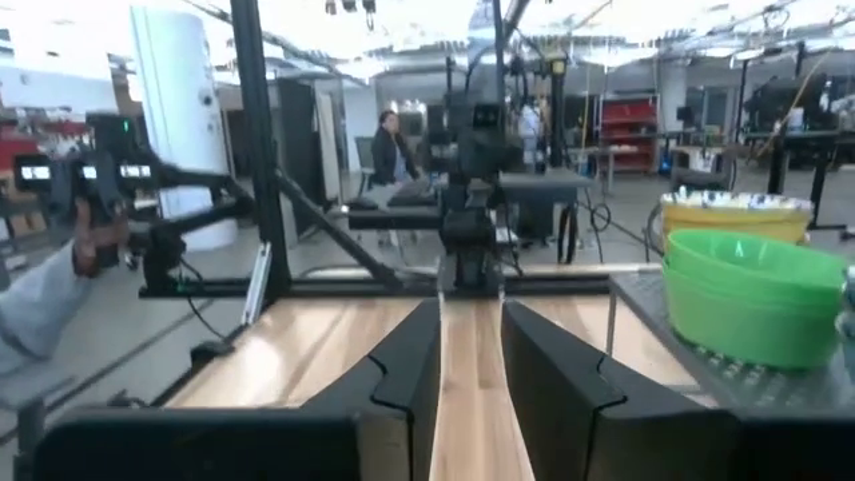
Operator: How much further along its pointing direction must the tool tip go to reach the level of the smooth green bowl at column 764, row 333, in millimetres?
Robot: 137 mm
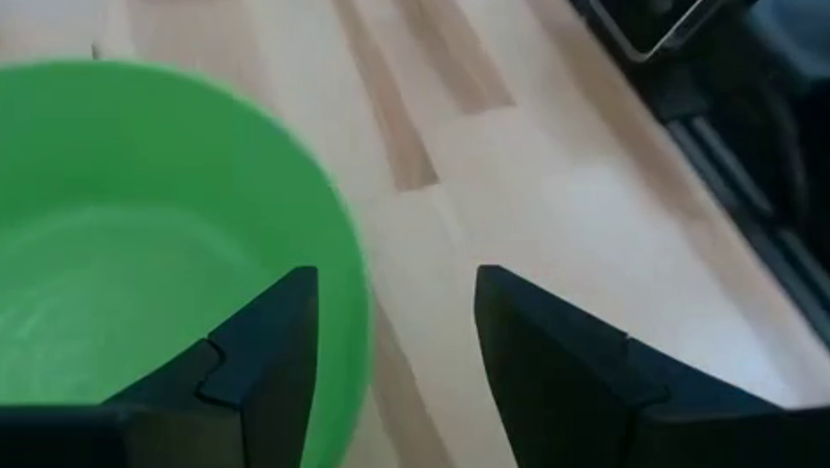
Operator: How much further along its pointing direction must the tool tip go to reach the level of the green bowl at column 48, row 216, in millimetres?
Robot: 39 mm
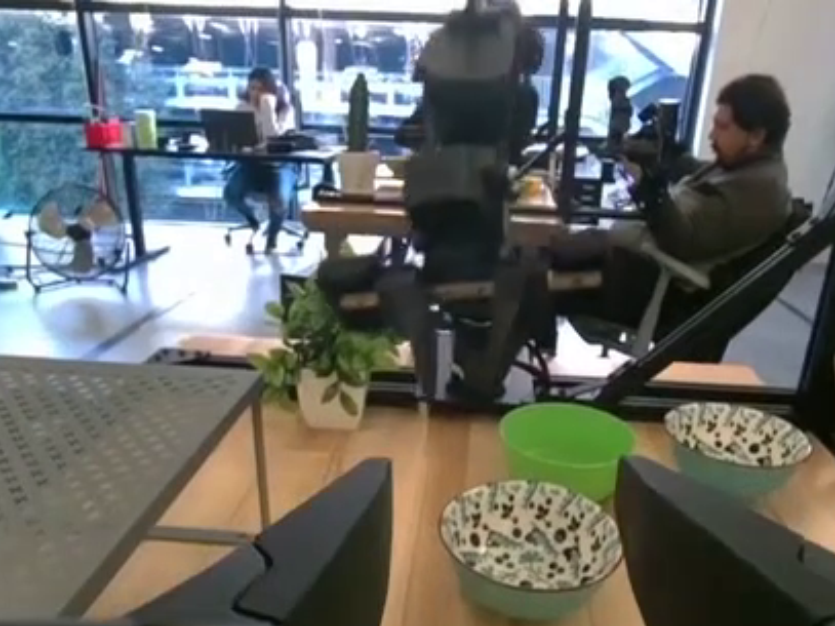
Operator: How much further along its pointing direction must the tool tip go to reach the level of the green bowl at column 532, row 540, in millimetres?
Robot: 316 mm
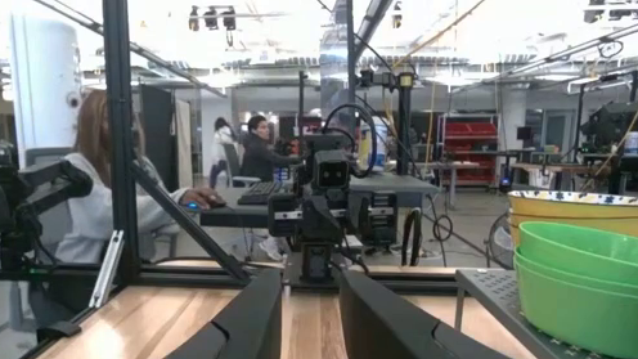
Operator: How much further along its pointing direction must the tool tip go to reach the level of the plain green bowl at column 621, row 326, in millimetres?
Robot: 117 mm
